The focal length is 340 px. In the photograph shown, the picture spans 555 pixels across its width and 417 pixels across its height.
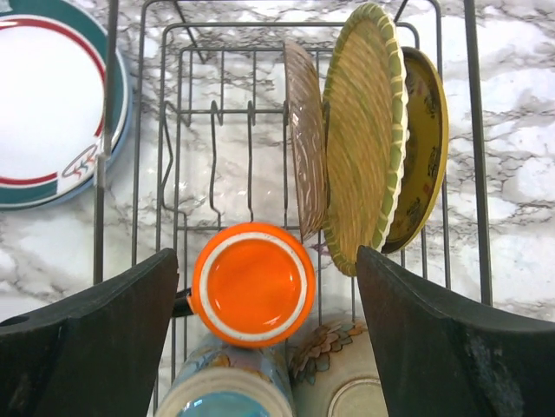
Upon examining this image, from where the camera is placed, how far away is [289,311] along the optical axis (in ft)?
0.718

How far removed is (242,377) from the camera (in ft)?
0.625

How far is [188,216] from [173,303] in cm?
20.8

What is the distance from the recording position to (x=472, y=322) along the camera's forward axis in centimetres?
6.4

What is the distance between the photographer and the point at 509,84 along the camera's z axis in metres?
0.342

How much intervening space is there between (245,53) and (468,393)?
1.152 feet

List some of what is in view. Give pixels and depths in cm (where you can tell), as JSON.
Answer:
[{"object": "small dark-rimmed yellow plate", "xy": [425, 148], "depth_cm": 20.2}, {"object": "blue mug", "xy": [226, 387], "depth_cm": 18.7}, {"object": "pink plate", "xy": [304, 138], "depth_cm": 20.0}, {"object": "rack", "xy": [260, 26]}, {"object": "bowl", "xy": [338, 373], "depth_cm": 24.4}, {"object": "orange mug", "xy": [253, 285], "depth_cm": 22.1}]

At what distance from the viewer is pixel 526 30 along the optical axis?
0.346 meters

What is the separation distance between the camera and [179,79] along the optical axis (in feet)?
1.125

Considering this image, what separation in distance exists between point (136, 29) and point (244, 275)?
291 millimetres

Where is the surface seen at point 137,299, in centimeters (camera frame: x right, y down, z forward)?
(-4.3, 2.7, 10.2)

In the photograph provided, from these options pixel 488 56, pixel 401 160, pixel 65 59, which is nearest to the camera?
pixel 401 160

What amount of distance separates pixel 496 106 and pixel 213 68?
289 mm

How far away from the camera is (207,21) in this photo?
1.144ft

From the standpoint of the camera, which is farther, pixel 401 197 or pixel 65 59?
pixel 65 59

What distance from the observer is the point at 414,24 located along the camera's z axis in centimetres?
34.8

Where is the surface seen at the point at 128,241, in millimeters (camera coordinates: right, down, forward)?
(-148, 31, 332)

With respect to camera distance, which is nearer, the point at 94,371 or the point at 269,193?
the point at 94,371
